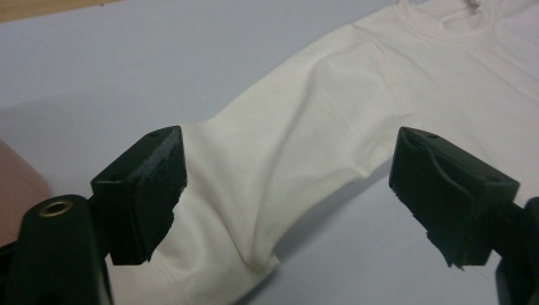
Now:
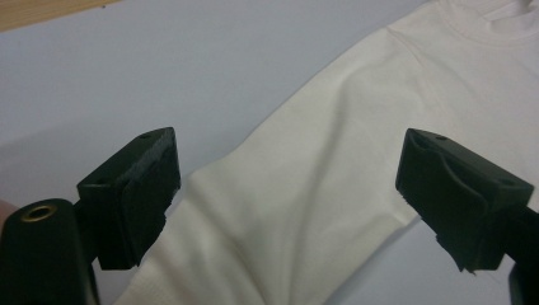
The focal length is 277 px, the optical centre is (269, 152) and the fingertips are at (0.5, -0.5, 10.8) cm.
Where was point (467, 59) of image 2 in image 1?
[423, 50]
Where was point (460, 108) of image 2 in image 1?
[417, 87]
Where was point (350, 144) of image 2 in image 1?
[316, 111]
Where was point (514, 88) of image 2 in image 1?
[464, 74]
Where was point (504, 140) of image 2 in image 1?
[456, 113]
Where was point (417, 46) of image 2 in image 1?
[380, 39]
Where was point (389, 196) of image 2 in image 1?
[351, 154]
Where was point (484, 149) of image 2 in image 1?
[439, 118]
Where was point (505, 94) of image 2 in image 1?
[457, 78]
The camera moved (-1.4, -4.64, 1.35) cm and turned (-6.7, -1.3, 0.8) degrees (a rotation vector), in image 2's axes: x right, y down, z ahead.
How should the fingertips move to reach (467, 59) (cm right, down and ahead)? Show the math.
In image 1: (423, 50)
Lens distortion: small
With the camera's turn undone = (423, 50) rotated by (6.7, 1.3, -0.8) degrees = (438, 7)
Parallax in y = 7 - 59 = -52 px
Pixels from centre = 7 - 152 = -145 px
Depth = (focal length * move down - pixels from centre * move ahead) / parallax = (277 * (-4.64) - (-145) * 1.35) / (-52) = (-1285.28 - (-195.75)) / (-52) = -1089.53 / (-52) = 21.0 cm
Right of the camera ~ 15.2 cm
Down from the camera ~ -7.2 cm
Offset = (right, down, depth) - fingertips = (15.2, -7.2, 21.0) - (0.5, -0.5, 10.8) = (14.7, -6.7, 10.2) cm
Between the fingers? no
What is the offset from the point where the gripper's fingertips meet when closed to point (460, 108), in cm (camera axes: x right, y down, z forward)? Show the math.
In image 1: (417, 87)
Lens distortion: small
With the camera's turn undone = (417, 87) rotated by (6.7, 1.3, -0.8) degrees = (430, 48)
Parallax in y = 48 - 108 = -60 px
Pixels from centre = 48 - 152 = -104 px
Depth = (focal length * move down - pixels from centre * move ahead) / parallax = (277 * (-4.64) - (-104) * 1.35) / (-60) = (-1285.28 - (-140.4)) / (-60) = -1144.88 / (-60) = 19.1 cm
Right of the camera ~ 13.3 cm
Down from the camera ~ -3.1 cm
Offset = (right, down, depth) - fingertips = (13.3, -3.1, 19.1) - (0.5, -0.5, 10.8) = (12.8, -2.6, 8.3) cm
Between the fingers? no
